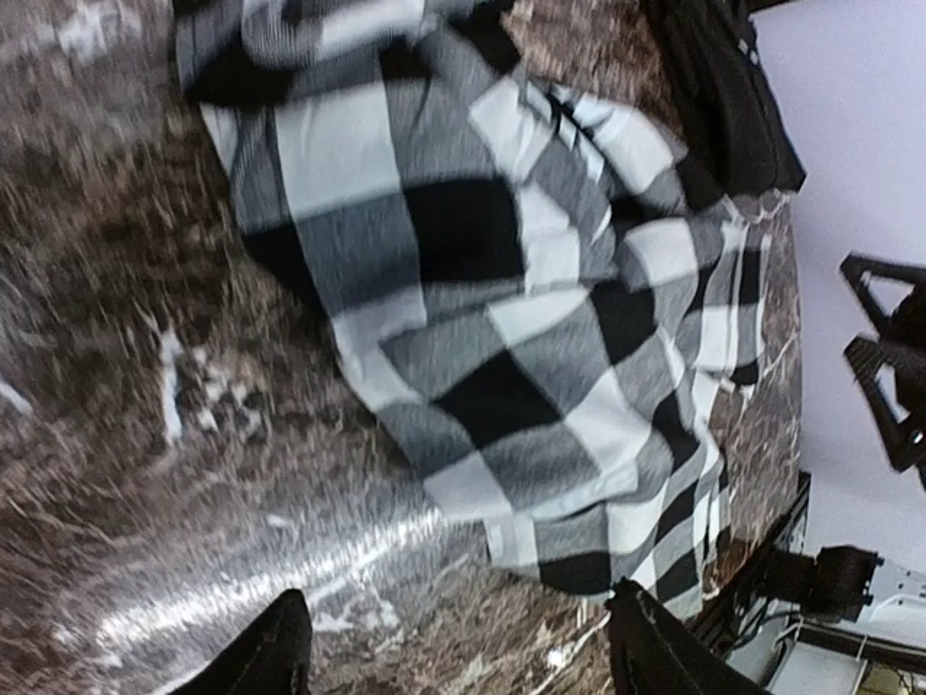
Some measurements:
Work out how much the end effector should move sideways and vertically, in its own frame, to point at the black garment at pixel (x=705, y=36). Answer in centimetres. 20.8 centimetres to the right; 19.5 centimetres up.
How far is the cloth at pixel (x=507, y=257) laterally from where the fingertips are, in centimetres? 1.7 centimetres to the right.
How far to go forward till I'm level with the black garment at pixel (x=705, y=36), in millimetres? 335 millimetres.
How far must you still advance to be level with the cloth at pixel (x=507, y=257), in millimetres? 108 millimetres.
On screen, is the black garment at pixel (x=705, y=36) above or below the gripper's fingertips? Above.
